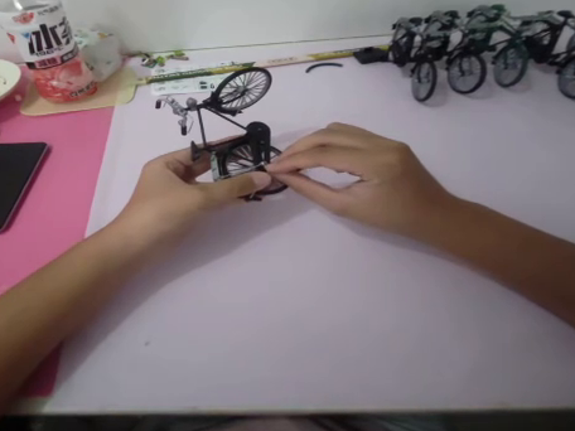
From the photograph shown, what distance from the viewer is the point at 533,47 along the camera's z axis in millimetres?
578

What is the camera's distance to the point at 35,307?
0.265m

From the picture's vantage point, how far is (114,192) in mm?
404

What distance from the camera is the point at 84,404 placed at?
0.291 meters

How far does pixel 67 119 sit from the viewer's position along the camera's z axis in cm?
47.6

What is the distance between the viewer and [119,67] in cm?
54.4

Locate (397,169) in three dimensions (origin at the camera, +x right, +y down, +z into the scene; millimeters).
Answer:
(73, -44, 297)

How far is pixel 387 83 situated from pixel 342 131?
302 mm

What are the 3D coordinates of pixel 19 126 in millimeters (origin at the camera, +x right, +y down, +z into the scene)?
(-363, -153, 461)

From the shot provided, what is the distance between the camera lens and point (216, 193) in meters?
0.308

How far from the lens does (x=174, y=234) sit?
1.017ft

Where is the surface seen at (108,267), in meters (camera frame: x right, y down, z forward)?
(-0.129, 0.051, 0.285)

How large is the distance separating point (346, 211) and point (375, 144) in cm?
7.2

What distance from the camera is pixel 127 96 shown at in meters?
0.508
